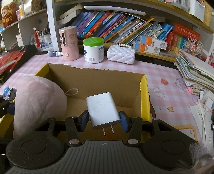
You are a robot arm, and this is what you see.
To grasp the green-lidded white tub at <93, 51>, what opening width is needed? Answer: Close to 0.09 m.
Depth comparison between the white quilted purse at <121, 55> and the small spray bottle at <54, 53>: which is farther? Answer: I think the small spray bottle.
